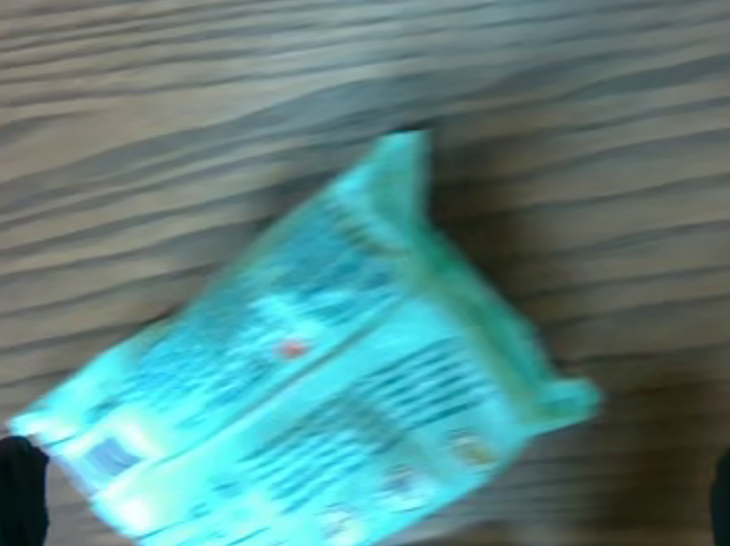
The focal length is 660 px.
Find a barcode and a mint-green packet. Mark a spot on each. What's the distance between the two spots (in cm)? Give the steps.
Barcode: pixel (109, 459), depth ≈ 15.7 cm
Mint-green packet: pixel (323, 402), depth ≈ 14.5 cm
Offset across the image ≈ 5.5 cm
Depth offset = 15.7 - 14.5 = 1.2 cm
Straight-line distance = sqrt(offset across the image^2 + depth offset^2) = sqrt(5.5^2 + 1.2^2) = 5.6 cm
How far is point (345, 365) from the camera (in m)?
0.14
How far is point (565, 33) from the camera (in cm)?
14.7
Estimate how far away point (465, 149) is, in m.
0.15
